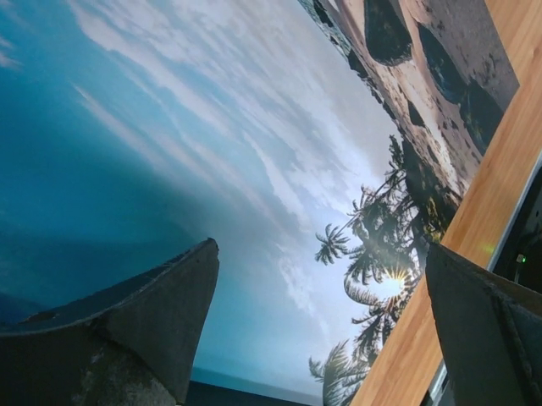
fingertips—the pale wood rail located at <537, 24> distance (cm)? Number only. 28.1
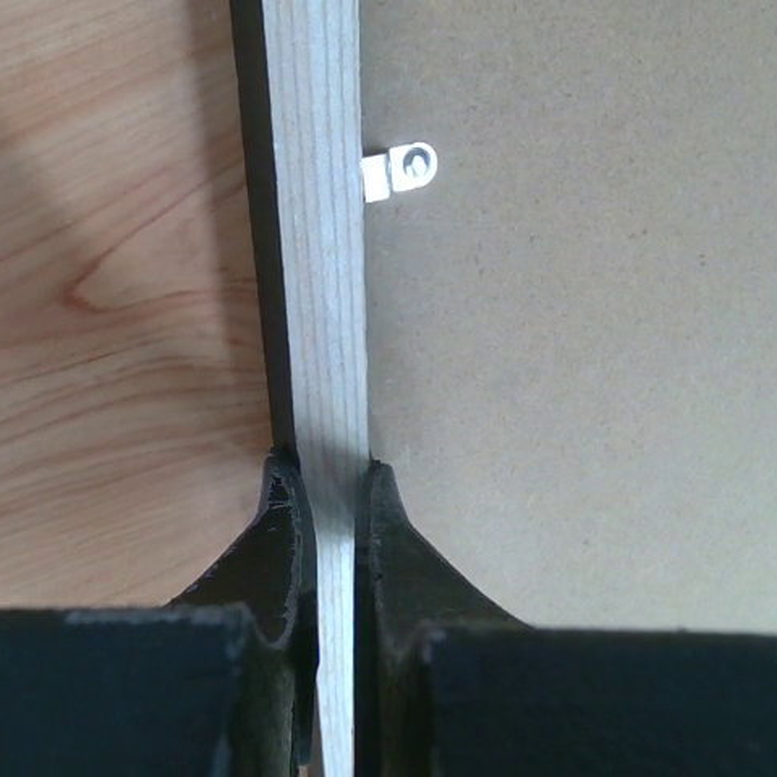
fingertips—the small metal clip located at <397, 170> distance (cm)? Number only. 6.3
